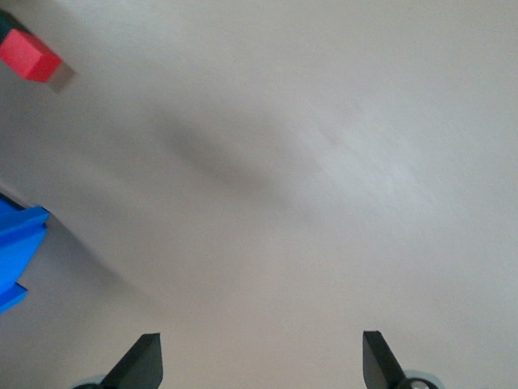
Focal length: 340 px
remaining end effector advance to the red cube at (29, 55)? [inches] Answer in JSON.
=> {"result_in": 8.9}
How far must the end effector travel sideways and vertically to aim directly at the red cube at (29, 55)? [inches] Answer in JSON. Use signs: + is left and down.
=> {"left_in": 10.2, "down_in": -8.0}
